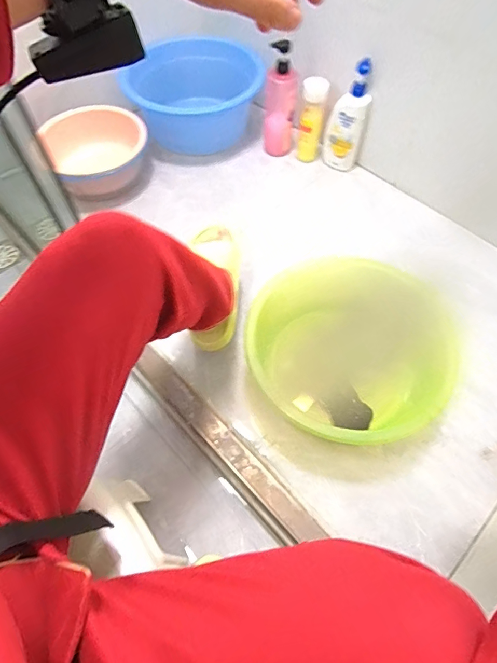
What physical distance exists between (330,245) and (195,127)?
0.52 metres

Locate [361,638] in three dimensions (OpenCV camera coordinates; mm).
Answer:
(70, 190, 248)

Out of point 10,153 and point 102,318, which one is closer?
point 102,318

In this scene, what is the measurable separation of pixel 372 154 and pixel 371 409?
0.73 metres

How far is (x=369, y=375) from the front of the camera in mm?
757

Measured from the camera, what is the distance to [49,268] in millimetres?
352

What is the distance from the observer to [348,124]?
1.01m

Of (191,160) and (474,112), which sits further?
(191,160)

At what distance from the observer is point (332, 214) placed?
1063mm

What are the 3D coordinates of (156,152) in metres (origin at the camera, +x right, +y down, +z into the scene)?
(-0.268, -0.522, 1.167)

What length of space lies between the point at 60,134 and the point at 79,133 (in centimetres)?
5.1

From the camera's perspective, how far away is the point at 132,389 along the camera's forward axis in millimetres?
787

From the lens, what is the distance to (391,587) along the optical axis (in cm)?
27.1

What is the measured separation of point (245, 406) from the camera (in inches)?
31.99

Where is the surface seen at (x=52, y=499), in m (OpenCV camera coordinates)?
(-0.183, 0.156, 0.373)

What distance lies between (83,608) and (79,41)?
38.8 cm

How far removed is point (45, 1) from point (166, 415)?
640 millimetres

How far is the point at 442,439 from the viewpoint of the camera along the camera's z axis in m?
0.76

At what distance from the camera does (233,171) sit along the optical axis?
1.14m

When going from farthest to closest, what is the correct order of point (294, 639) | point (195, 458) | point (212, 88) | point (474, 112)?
point (212, 88) > point (474, 112) > point (195, 458) > point (294, 639)

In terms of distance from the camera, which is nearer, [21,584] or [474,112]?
[21,584]

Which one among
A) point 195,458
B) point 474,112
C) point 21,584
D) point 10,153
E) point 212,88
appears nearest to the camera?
point 21,584

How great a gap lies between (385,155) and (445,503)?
86.8 cm
